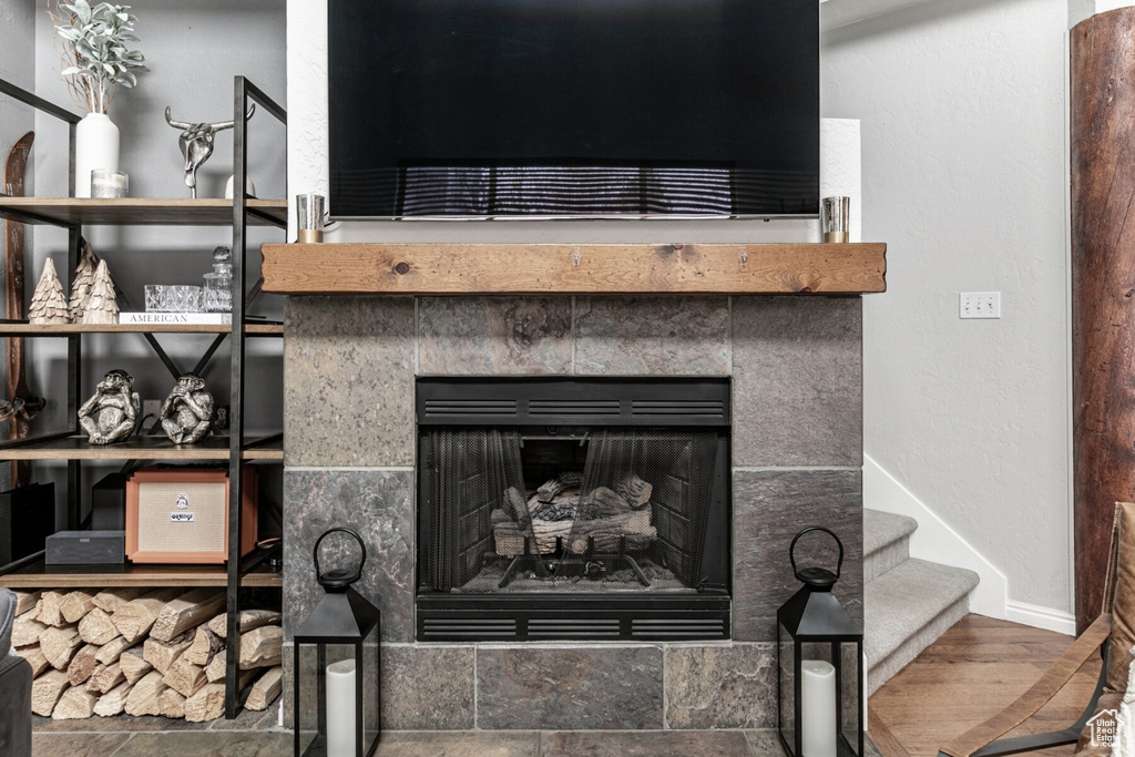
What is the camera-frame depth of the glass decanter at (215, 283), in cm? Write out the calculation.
Edge pixels: (218, 246), (216, 312)
Real size parallel to the image plane ~ 20.6 cm
Size in pixels = sqrt((218 - 216)**2 + (312 - 246)**2) = 66 px
Focal length ~ 650 px
Depth = focal length * real size / size in pixels = 650 * 20.6 / 66 = 202.9 cm
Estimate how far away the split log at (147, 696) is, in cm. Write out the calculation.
Edge pixels: (153, 670), (153, 715)
Real size parallel to the image plane ~ 12.7 cm
Size in pixels = 715 - 670 = 45 px
Depth = focal length * real size / size in pixels = 650 * 12.7 / 45 = 183.4 cm
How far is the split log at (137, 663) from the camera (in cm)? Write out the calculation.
Edge pixels: (125, 650), (141, 678)
Real size parallel to the image plane ~ 9.1 cm
Size in pixels = sqrt((141 - 125)**2 + (678 - 650)**2) = 32 px
Depth = focal length * real size / size in pixels = 650 * 9.1 / 32 = 184.8 cm
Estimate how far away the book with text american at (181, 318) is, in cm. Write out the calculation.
Edge pixels: (118, 318), (231, 318)
Real size parallel to the image plane ~ 33.1 cm
Size in pixels = 231 - 118 = 113 px
Depth = focal length * real size / size in pixels = 650 * 33.1 / 113 = 190.4 cm
